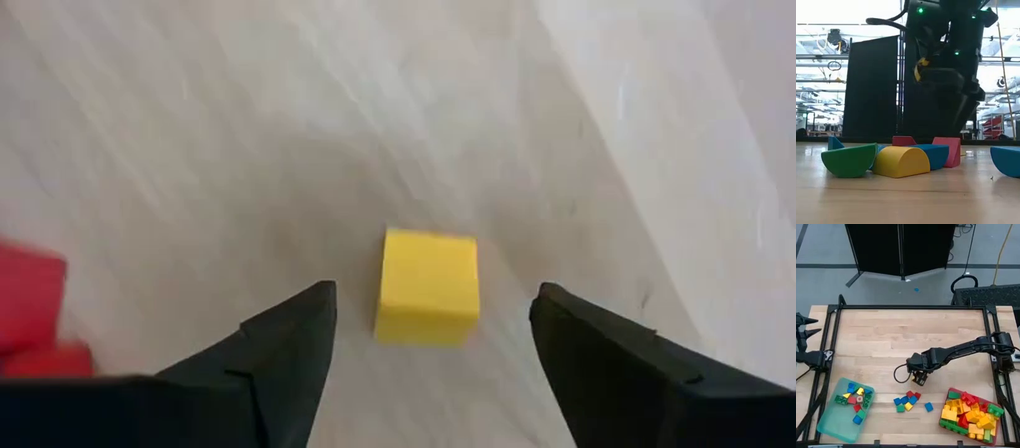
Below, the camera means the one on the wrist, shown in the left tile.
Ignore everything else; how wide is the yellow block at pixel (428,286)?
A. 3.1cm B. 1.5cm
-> A. 3.1cm
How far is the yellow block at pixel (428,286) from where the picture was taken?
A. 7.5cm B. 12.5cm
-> B. 12.5cm
